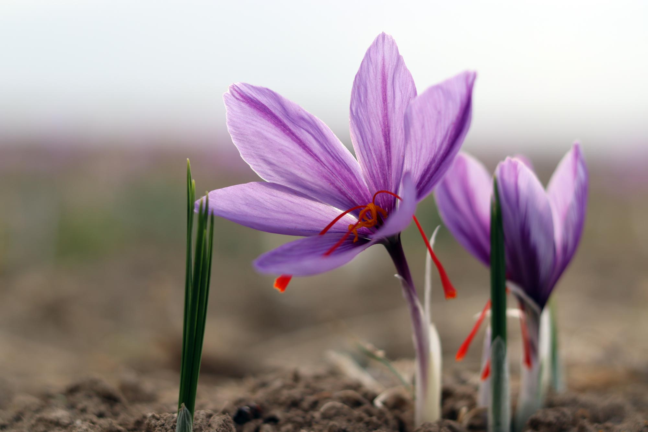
As the crow flies, the flower stem at x=416, y=325 to the second crocus flower at x=524, y=236 is 0.032 meters.
As the crow flies, the purple crocus flower at x=341, y=178 to the narrow green shoot at x=195, y=301 is 0.039 meters.
As the crow flies, the spot at pixel x=436, y=131 to the red stigma thread at x=438, y=263 is 0.030 meters.
As the crow flies, the spot at pixel x=413, y=122 to the spot at pixel x=440, y=112 is 0.006 meters.
From where the picture was taken, the second crocus flower at x=524, y=236 is about 0.180 meters away.
The range from the camera to the red stigma thread at x=438, y=263 is 0.167 meters.
